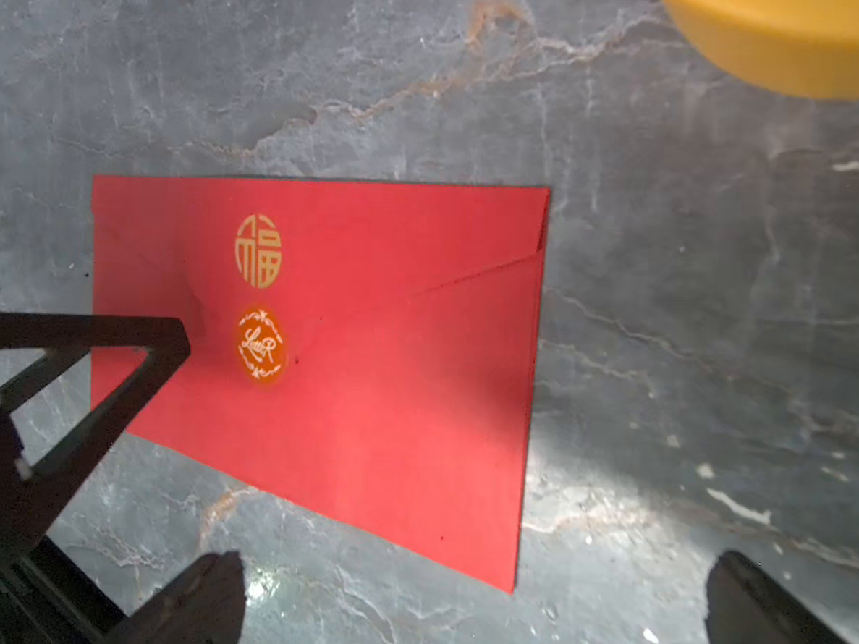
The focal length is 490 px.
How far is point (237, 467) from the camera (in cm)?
19.7
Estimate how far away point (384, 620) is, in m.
0.17
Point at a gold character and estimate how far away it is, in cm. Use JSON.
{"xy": [257, 250], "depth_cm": 18.3}
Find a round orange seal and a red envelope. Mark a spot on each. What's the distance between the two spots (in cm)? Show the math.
Round orange seal: at (260, 346), depth ≈ 18.5 cm
Red envelope: at (378, 395), depth ≈ 16.2 cm
Gap in the image plane ≈ 5.2 cm
Depth gap = 18.5 - 16.2 = 2.3 cm
Straight-line distance = sqrt(gap in the image plane^2 + depth gap^2) = sqrt(5.2^2 + 2.3^2) = 5.7 cm
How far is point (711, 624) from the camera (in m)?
0.10
